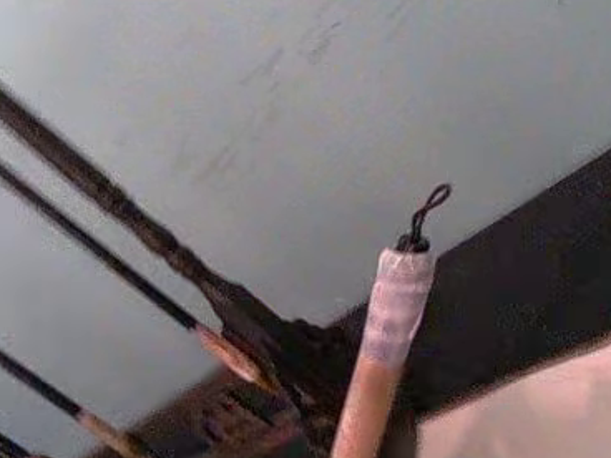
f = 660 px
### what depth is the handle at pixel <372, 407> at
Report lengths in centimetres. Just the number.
19

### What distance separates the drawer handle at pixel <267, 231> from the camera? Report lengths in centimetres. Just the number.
can't see any drawer handle

